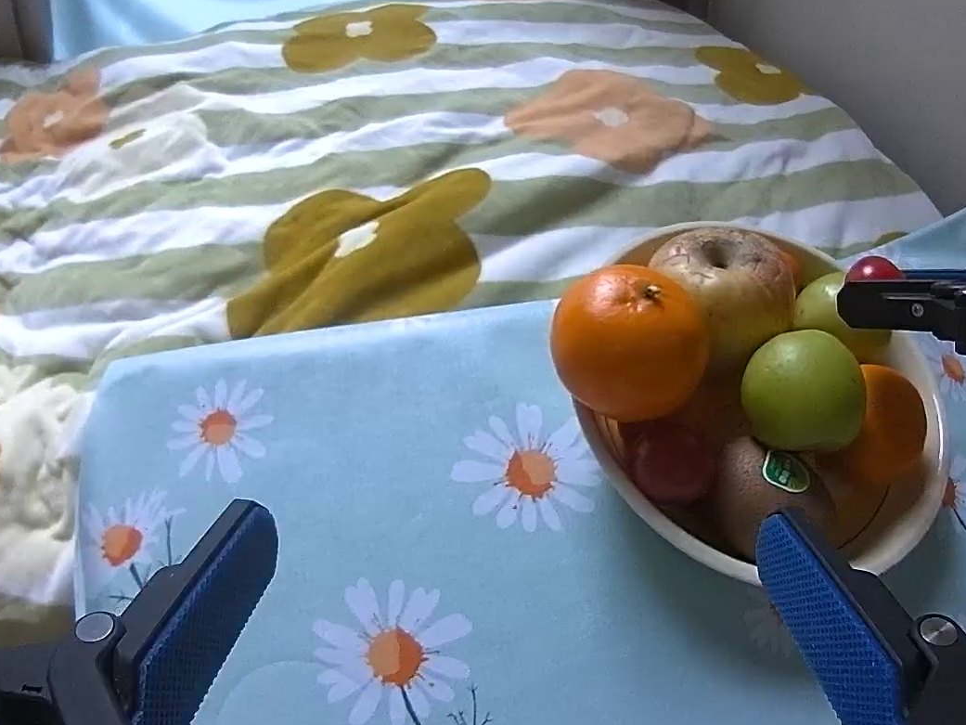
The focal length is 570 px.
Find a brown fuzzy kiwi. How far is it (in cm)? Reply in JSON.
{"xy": [747, 498], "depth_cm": 19.5}
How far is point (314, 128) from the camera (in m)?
0.700
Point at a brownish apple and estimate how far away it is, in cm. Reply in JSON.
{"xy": [737, 276], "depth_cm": 22.5}
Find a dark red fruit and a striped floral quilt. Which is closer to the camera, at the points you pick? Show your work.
Dark red fruit: pixel (670, 469), depth ≈ 19.9 cm
Striped floral quilt: pixel (587, 137), depth ≈ 70.8 cm
Comparison: 19.9 < 70.8
Closer to the camera: dark red fruit
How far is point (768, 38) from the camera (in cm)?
110.7
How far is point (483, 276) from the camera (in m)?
0.545
